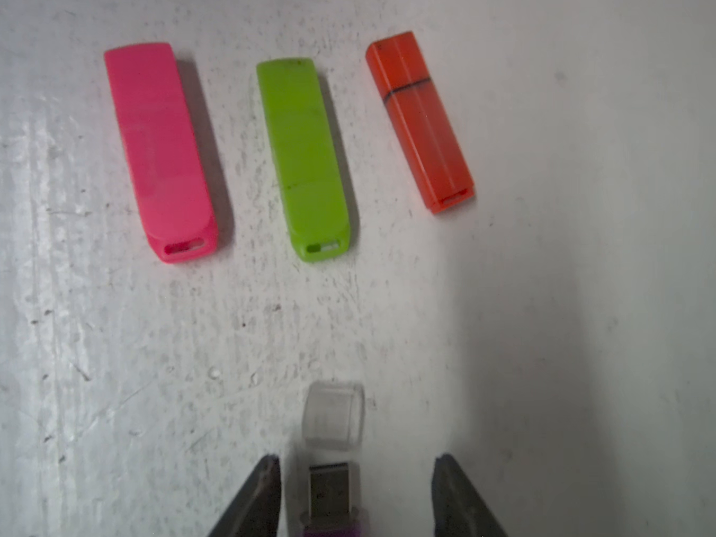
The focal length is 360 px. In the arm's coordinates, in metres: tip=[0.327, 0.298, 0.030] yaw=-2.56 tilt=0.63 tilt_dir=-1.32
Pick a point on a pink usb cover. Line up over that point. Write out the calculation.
Pink usb cover: pixel (167, 176)
Where the gripper would land: (347, 454)
Offset right in the picture ≈ -0.053 m
Offset up in the picture ≈ 0.073 m
Picture right, in the arm's axes = (cos(yaw), sin(yaw)) = (cos(-2.56), sin(-2.56)) = (-0.836, -0.549)
Picture up, in the arm's axes = (-sin(yaw), cos(yaw)) = (0.549, -0.836)
Move = offset right × picture right + offset up × picture up = -0.053 × (-0.836, -0.549) + 0.073 × (0.549, -0.836) = (0.084, -0.032) m
Target = tip + move = (0.327, 0.298) + (0.084, -0.032) = (0.411, 0.266) m
Distance to move = √(0.084² + (-0.032)²) = 0.090 m
Lined up to begin with (within 0.02 m)? 0.090 ≥ 0.02, so no
